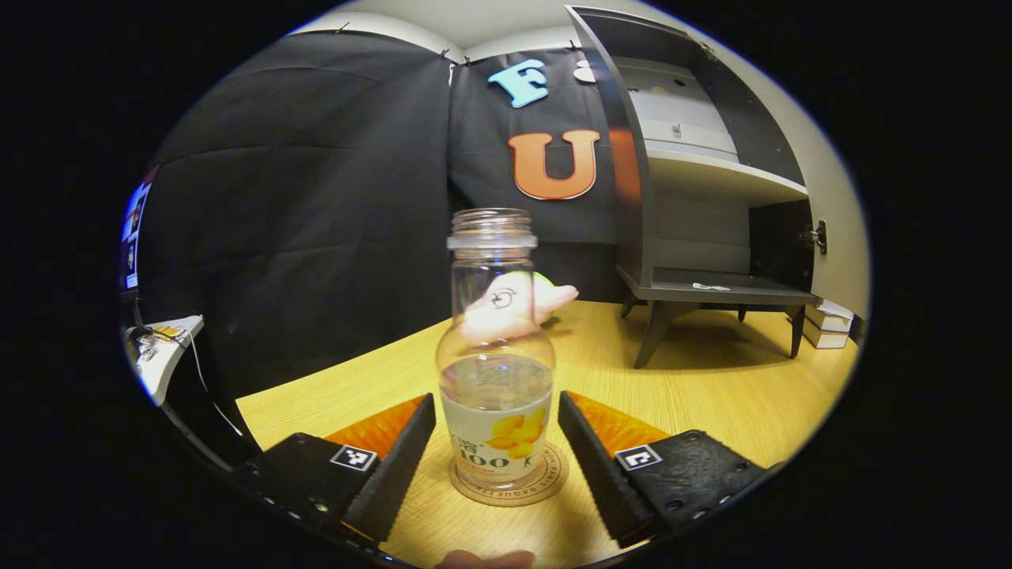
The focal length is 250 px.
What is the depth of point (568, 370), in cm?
35.1
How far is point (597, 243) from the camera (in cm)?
66.7
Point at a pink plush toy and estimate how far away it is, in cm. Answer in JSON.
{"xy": [496, 317], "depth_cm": 11.1}
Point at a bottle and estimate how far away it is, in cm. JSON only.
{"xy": [493, 352], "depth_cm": 10.8}
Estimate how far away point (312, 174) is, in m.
0.475
